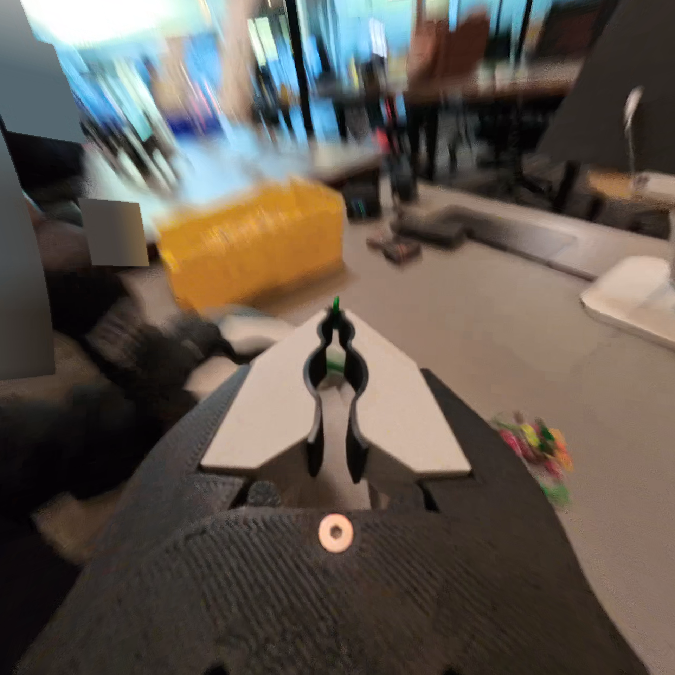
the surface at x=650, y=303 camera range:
341 millimetres
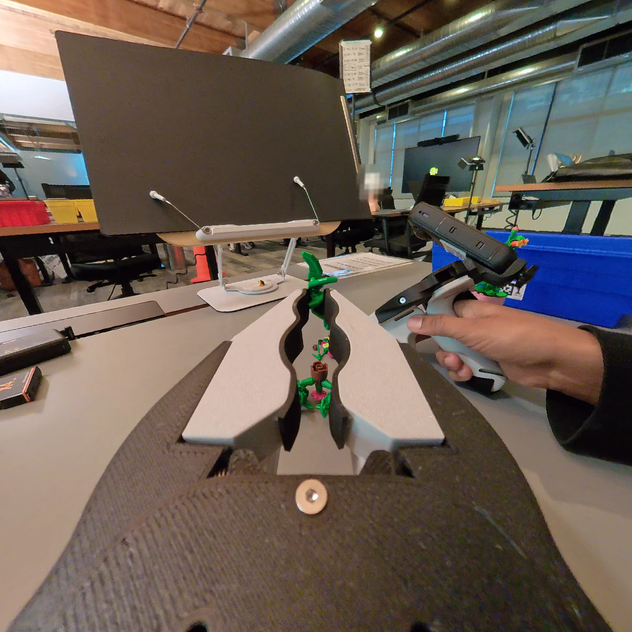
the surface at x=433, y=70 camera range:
4598 millimetres
